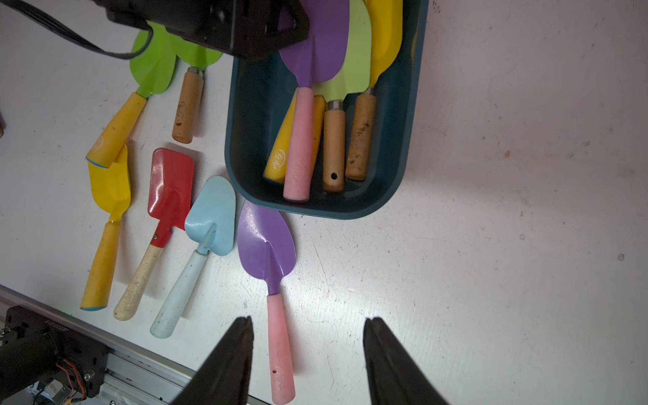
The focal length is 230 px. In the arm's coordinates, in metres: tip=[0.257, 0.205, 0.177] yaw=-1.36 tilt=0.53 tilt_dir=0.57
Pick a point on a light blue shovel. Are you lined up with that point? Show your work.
Light blue shovel: pixel (210, 217)
Going straight down, the gripper lands at: (344, 254)
Offset right in the picture ~ -0.169 m
Offset up in the picture ~ 0.037 m
Picture right, in the arm's axes = (cos(yaw), sin(yaw)) = (cos(-1.36), sin(-1.36)) = (0.209, -0.978)
Picture up, in the arm's axes = (-sin(yaw), cos(yaw)) = (0.978, 0.209)
Move = offset right * picture right + offset up * picture up = -0.169 * (0.209, -0.978) + 0.037 * (0.978, 0.209) = (0.001, 0.173) m
New position = tip + move = (0.257, 0.205) + (0.001, 0.173) = (0.258, 0.378) m
Length of the move = sqrt(0.001**2 + 0.173**2) = 0.173 m
Lined up (within 0.02 m)? 0.173 >= 0.02, so no
